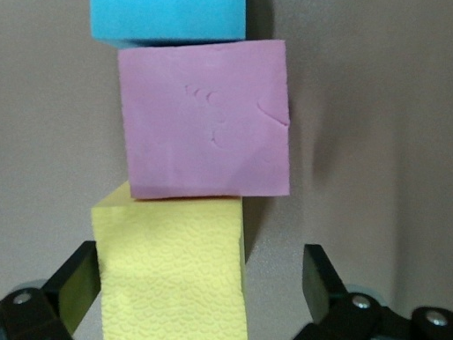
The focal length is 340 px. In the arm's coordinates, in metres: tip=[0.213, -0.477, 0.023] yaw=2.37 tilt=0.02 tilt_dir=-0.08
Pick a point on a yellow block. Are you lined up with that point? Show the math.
Yellow block: pixel (171, 269)
Where the gripper would land: (203, 261)
Error right in the picture ≈ -0.010 m
Error up in the picture ≈ 0.011 m, ignoring height (the point only appears below the landing spot because of the viewpoint)
Picture right, in the arm's axes = (cos(yaw), sin(yaw)) = (cos(2.37), sin(2.37)) = (-0.717, 0.697)
Picture up, in the arm's axes = (-sin(yaw), cos(yaw)) = (-0.697, -0.717)
Move = error right × picture right + error up × picture up = -0.010 × (-0.717, 0.697) + 0.011 × (-0.697, -0.717) = (0.000, -0.015) m
Goal = tip + move = (0.213, -0.477) + (0.000, -0.015) = (0.213, -0.492) m
Length of the move = √(0.000² + (-0.015)²) = 0.015 m
Lined up (within 0.02 m)? 0.015 < 0.02, so yes
